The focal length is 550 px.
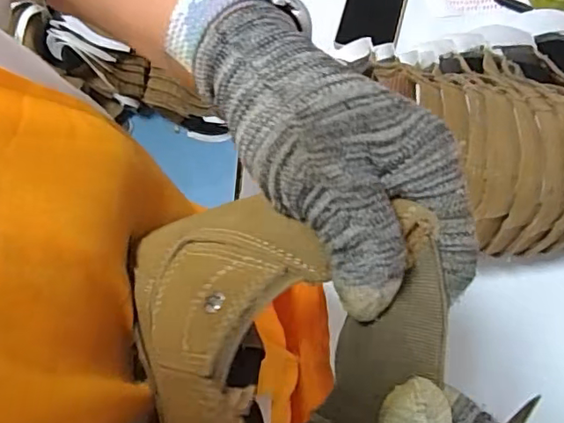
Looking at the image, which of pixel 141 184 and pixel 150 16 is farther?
pixel 141 184

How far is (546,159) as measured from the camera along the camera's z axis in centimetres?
46.1

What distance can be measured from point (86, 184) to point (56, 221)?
0.076 feet

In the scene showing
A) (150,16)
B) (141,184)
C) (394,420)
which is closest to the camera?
(394,420)

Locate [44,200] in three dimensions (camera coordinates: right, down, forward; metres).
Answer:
(-0.091, -0.005, 0.216)

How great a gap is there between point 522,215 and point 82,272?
0.386 metres

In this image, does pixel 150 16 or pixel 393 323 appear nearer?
pixel 393 323

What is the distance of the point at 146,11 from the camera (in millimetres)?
243

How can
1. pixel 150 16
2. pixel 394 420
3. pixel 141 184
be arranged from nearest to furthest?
pixel 394 420 → pixel 150 16 → pixel 141 184

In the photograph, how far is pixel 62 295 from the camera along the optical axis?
0.716ft

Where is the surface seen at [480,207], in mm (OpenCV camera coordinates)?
(175, -5, 474)

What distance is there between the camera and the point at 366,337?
0.658 ft

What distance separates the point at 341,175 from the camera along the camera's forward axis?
174mm

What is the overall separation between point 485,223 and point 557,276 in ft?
0.808

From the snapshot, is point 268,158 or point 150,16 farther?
point 150,16

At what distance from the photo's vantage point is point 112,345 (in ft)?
0.792

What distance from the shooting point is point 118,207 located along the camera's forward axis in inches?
9.98

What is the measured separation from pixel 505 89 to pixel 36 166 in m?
0.402

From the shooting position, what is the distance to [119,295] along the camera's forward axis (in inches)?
9.79

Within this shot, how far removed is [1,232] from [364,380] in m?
0.137

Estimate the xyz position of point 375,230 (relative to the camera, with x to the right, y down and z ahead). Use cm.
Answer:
(3.0, 0.6, 17.2)

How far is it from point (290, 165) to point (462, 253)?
0.223 feet

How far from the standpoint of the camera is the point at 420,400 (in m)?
0.174
